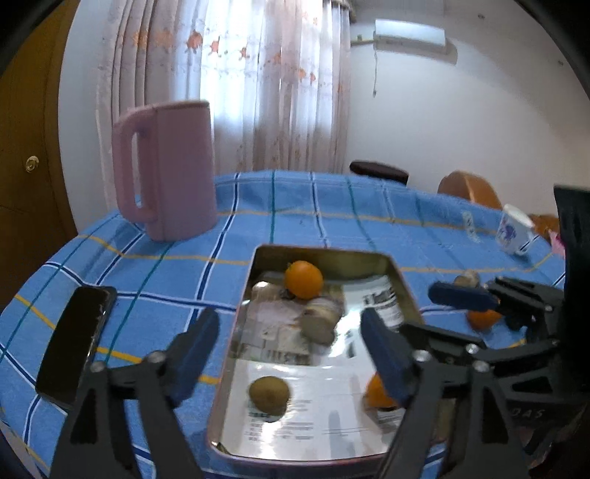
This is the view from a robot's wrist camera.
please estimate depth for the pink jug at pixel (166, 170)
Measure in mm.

270

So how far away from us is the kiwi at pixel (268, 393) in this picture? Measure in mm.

124

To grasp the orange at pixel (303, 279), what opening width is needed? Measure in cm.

4.2

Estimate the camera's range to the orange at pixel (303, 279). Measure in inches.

8.4

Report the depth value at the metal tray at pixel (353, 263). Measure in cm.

24.1

